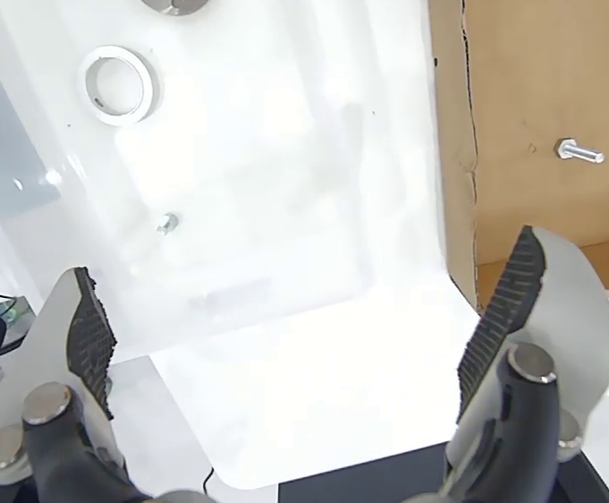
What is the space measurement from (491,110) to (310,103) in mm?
128

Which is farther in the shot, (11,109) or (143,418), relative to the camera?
(143,418)

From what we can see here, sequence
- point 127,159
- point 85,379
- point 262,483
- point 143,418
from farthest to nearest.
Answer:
point 143,418 → point 262,483 → point 127,159 → point 85,379

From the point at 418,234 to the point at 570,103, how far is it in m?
0.144

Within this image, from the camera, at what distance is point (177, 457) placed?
1360 mm

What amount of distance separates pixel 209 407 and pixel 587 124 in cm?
39.5

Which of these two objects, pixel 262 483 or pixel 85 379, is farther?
pixel 262 483

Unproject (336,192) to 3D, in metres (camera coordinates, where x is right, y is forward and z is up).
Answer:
(0.020, 0.324, 0.043)

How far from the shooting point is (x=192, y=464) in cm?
136.9

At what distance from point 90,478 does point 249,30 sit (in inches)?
10.80

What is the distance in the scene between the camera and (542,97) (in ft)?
0.963

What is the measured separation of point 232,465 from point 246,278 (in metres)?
0.212

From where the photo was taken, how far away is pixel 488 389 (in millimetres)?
82

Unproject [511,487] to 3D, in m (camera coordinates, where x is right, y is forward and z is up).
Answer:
(0.032, 0.065, -0.037)

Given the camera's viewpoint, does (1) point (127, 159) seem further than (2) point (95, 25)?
Yes

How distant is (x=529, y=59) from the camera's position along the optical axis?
28.4 centimetres

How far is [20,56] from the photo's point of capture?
0.911ft

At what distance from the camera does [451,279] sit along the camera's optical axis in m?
0.355

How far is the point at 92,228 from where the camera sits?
0.327m

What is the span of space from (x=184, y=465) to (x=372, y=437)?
3.825 feet

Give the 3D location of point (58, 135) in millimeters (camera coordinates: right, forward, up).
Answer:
(-174, 299, 80)

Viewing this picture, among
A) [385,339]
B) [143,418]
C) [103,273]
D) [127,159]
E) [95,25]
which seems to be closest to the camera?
[95,25]

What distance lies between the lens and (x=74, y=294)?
4.30 inches
